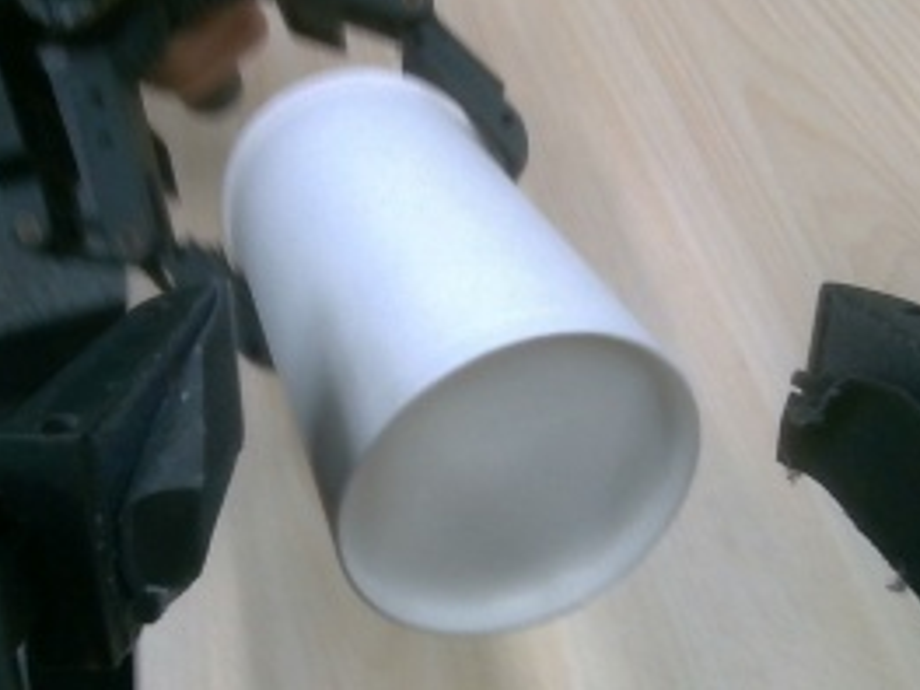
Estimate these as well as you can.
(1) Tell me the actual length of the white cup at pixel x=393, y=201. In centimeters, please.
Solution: It's 11.1 cm long.
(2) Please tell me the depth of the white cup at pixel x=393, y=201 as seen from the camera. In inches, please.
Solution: I'd say 5.2 in.
